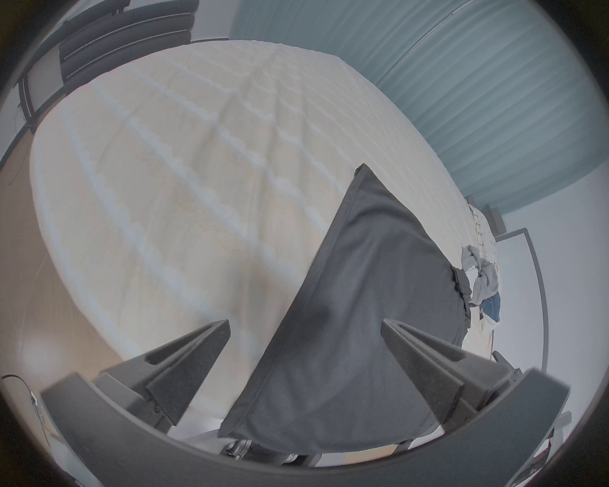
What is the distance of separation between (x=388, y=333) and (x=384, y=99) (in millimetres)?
1160

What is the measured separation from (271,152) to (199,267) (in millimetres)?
163

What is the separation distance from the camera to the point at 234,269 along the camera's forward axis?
0.142 m

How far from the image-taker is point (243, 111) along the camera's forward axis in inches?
7.76

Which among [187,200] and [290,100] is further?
[290,100]

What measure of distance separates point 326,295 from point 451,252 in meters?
0.504

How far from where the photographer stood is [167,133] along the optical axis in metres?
0.137

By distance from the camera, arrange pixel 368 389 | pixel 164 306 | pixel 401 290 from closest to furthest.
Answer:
pixel 164 306 < pixel 368 389 < pixel 401 290

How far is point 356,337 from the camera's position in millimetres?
172

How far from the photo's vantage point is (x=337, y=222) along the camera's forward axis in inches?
8.31

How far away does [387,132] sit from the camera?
44.1 centimetres

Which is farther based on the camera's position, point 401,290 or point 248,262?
point 401,290

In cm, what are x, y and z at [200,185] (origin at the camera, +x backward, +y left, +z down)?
(-14.5, 10.4, -5.9)

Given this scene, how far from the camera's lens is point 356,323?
0.582 feet

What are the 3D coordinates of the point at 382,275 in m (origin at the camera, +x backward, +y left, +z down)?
(-0.219, -0.113, 0.046)

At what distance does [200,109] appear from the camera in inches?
6.49

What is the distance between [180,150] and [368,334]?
12.19 inches

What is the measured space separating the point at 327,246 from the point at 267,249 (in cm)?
7.2

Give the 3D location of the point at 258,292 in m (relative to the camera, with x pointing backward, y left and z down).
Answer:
(-0.146, 0.041, 0.046)

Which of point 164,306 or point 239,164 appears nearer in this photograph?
point 164,306

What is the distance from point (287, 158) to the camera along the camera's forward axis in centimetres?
20.6

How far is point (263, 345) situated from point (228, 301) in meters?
0.051

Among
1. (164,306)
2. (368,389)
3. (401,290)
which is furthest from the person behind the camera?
(401,290)
